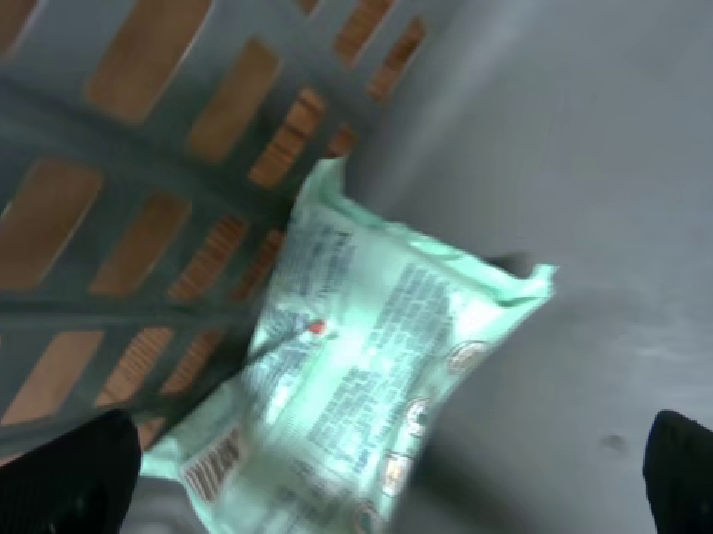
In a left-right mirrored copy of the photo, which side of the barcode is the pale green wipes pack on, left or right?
left
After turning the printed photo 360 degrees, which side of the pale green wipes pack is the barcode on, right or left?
left
